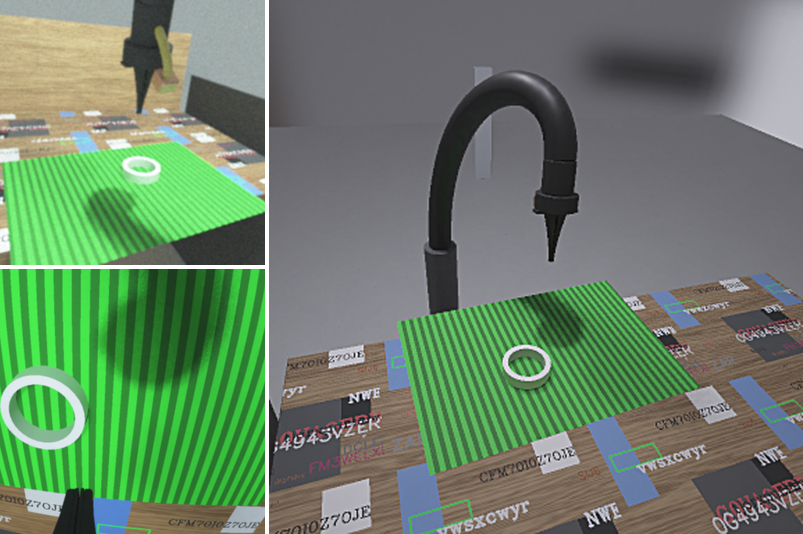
[request] What depth does the camera see the point at (81, 399) at?
1: 11.6 in 2: 18.0 in
[reply] 1
[request] So how far away from us is the point at (220, 412) in this picture?
1: 12.6 in 2: 6.2 in
[reply] 1
[request] From this vantage point, how far off is the point at (28, 364)?
1: 11.5 in 2: 6.1 in
[reply] 1
[request] How far away from the viewer does the point at (193, 528) sit?
1: 6.1 in 2: 10.2 in 3: 17.2 in
[reply] 3
